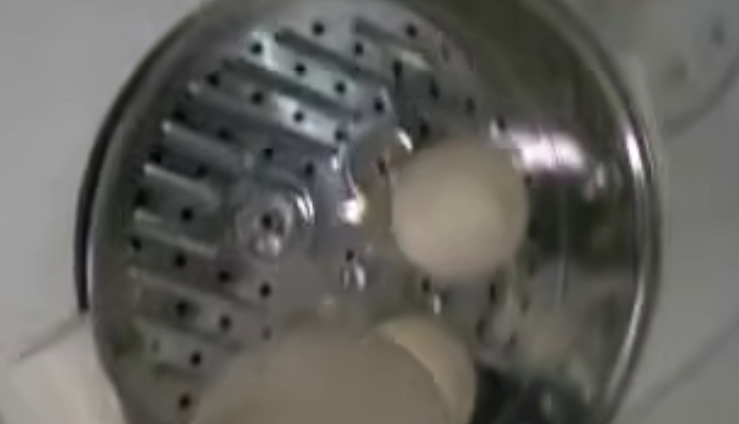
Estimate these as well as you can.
Could you estimate how far the perforated tray at pixel <257, 154> is from the camera?
=> It's roughly 41.4 centimetres from the lens.
Could you estimate how far the point at <525, 242> is from the camera?
=> It's roughly 48.8 centimetres from the lens.
Could you estimate how far the point at <252, 205> is from the camera?
=> It's roughly 41.4 centimetres from the lens.
Could you estimate how far the point at <496, 244> is from the camera?
=> It's roughly 42.8 centimetres from the lens.
Could you estimate how far the point at <525, 120> is from the camera?
=> It's roughly 48.2 centimetres from the lens.
Could you estimate how far the point at <142, 283> is from the camera?
=> It's roughly 39.3 centimetres from the lens.
